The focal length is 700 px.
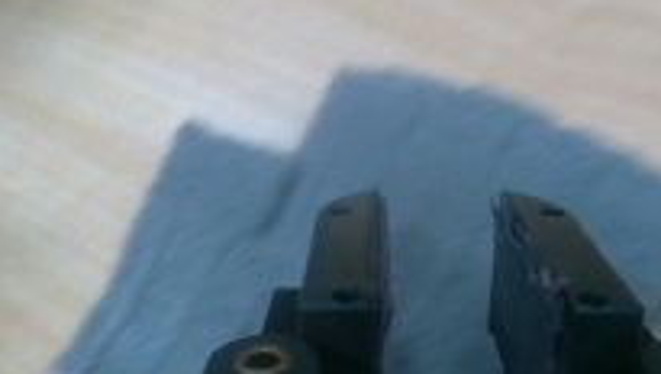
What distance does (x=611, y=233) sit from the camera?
13.2cm

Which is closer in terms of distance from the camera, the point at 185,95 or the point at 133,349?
the point at 133,349

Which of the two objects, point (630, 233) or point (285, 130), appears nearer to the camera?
point (630, 233)

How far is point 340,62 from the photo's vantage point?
0.203 metres

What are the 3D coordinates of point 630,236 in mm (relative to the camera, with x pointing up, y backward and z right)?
(-10, -130, 57)

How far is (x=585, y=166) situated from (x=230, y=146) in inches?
3.14

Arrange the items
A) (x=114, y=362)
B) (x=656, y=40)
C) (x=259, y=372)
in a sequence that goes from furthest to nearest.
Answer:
(x=656, y=40) → (x=114, y=362) → (x=259, y=372)

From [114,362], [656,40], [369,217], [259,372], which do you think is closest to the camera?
[259,372]

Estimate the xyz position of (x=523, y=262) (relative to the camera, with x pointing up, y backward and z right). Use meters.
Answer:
(-0.010, -0.087, 0.025)

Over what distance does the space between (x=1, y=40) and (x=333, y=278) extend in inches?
7.68

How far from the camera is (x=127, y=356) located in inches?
5.09

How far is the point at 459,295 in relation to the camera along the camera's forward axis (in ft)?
0.443

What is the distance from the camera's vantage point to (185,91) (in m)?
0.207

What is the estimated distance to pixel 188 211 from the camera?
0.156m

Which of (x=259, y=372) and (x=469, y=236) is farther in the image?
(x=469, y=236)

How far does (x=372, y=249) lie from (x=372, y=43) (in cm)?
13.0

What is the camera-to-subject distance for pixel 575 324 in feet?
0.229

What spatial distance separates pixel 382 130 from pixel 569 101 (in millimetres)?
55

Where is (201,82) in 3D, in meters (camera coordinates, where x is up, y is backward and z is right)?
(0.030, -0.208, -0.037)

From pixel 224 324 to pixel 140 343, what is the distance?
0.62 inches

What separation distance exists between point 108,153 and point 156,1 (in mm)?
58

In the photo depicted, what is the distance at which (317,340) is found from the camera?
0.244 ft

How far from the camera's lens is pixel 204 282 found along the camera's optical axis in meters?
0.140
